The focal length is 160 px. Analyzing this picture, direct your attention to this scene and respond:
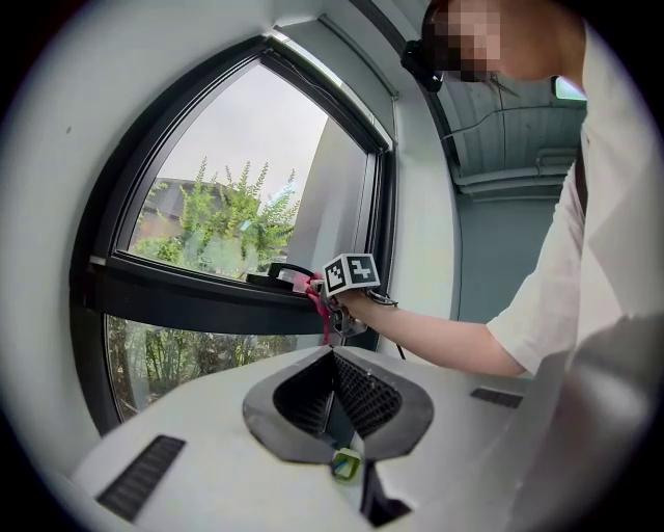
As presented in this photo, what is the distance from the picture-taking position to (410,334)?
22.8cm

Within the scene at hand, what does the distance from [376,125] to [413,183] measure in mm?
330

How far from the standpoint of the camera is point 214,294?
0.234 metres

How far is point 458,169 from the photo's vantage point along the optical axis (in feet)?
4.258

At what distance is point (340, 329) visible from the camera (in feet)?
1.028

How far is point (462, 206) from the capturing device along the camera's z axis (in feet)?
5.025

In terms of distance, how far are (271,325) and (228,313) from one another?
9.5 cm

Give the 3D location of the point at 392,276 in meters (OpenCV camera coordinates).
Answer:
(0.232, 0.032, 0.565)

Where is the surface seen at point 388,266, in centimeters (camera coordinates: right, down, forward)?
(21.6, -0.8, 56.6)

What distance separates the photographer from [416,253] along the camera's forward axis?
519mm

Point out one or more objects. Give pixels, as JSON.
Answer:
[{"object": "cloth", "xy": [320, 307]}]

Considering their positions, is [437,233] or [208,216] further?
[437,233]

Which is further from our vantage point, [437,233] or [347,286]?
[437,233]

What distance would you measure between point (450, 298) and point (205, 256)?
26.38 inches

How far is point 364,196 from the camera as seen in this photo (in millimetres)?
648

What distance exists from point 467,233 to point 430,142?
1.474 metres

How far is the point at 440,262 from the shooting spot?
17.77 inches

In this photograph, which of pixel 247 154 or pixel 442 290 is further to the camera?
pixel 442 290
